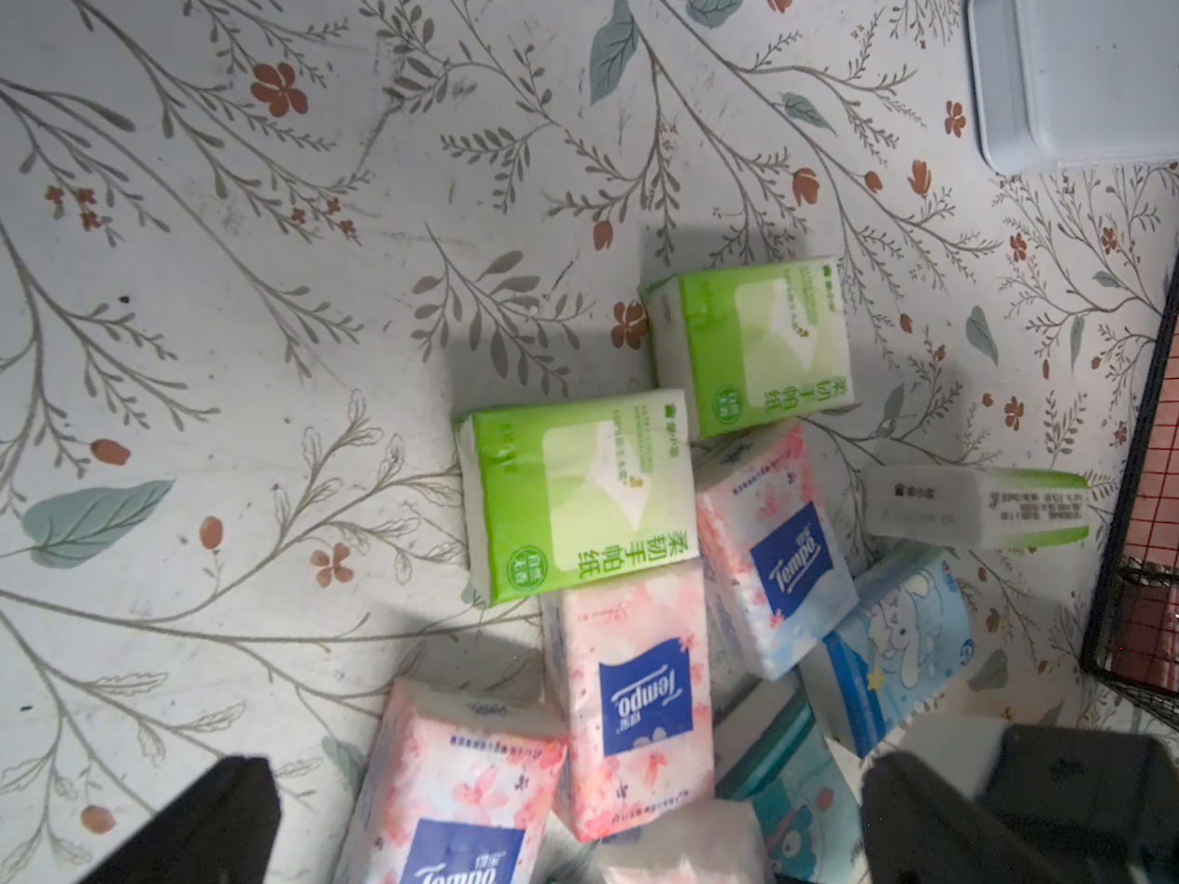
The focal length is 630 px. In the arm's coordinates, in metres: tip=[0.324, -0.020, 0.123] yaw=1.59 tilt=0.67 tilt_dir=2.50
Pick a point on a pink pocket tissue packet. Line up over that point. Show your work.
Pink pocket tissue packet: at (469, 755)
Where the gripper would land: (402, 620)
Error right in the picture: about 0.011 m
Error up in the picture: about -0.029 m
Picture right, in the arm's axes = (cos(yaw), sin(yaw)) = (cos(1.59), sin(1.59)) = (-0.019, 1.000)
Picture up, in the arm's axes = (-sin(yaw), cos(yaw)) = (-1.000, -0.019)
Move = error right * picture right + error up * picture up = 0.011 * (-0.019, 1.000) + (-0.029) * (-1.000, -0.019) = (0.029, 0.012) m
Goal = tip + move = (0.324, -0.020) + (0.029, 0.012) = (0.353, -0.008) m
Length of the move = sqrt(0.029^2 + 0.012^2) = 0.031 m
Lined up already (within 0.02 m)? 0.031 >= 0.02, so no
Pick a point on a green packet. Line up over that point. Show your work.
Green packet: at (574, 475)
Where the gripper would land: (402, 620)
Error right in the picture: about 0.043 m
Error up in the picture: about 0.041 m
Picture right, in the arm's axes = (cos(yaw), sin(yaw)) = (cos(1.59), sin(1.59)) = (-0.019, 1.000)
Picture up, in the arm's axes = (-sin(yaw), cos(yaw)) = (-1.000, -0.019)
Move = error right * picture right + error up * picture up = 0.043 * (-0.019, 1.000) + 0.041 * (-1.000, -0.019) = (-0.042, 0.042) m
Goal = tip + move = (0.324, -0.020) + (-0.042, 0.042) = (0.282, 0.022) m
Length of the move = sqrt((-0.042)^2 + 0.042^2) = 0.059 m
Lined up already (within 0.02 m)? 0.059 >= 0.02, so no
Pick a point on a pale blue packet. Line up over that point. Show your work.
Pale blue packet: at (879, 666)
Where the gripper would land: (402, 620)
Error right in the picture: about 0.178 m
Error up in the picture: about -0.029 m
Picture right, in the arm's axes = (cos(yaw), sin(yaw)) = (cos(1.59), sin(1.59)) = (-0.019, 1.000)
Picture up, in the arm's axes = (-sin(yaw), cos(yaw)) = (-1.000, -0.019)
Move = error right * picture right + error up * picture up = 0.178 * (-0.019, 1.000) + (-0.029) * (-1.000, -0.019) = (0.026, 0.179) m
Goal = tip + move = (0.324, -0.020) + (0.026, 0.179) = (0.350, 0.159) m
Length of the move = sqrt(0.026^2 + 0.179^2) = 0.181 m
Lined up already (within 0.02 m)? 0.181 >= 0.02, so no
